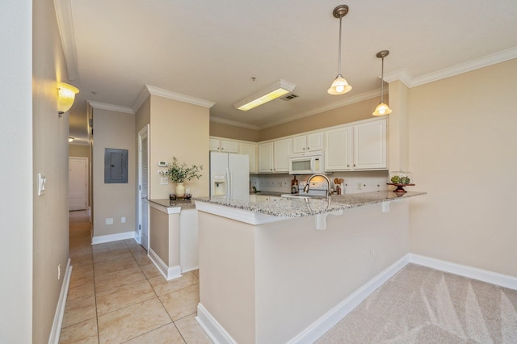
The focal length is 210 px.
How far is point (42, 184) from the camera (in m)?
1.25
